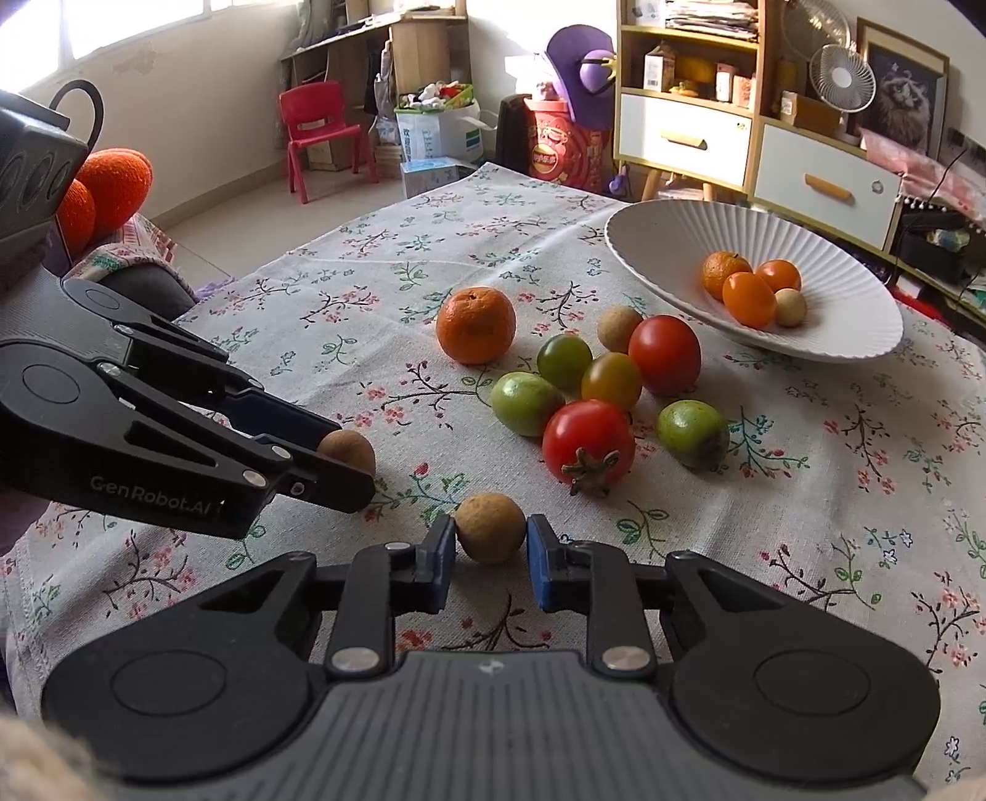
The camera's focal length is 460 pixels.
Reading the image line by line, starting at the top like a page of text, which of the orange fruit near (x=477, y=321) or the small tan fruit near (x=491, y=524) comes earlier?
the orange fruit
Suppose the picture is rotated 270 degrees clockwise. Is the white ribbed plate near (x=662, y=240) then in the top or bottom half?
top
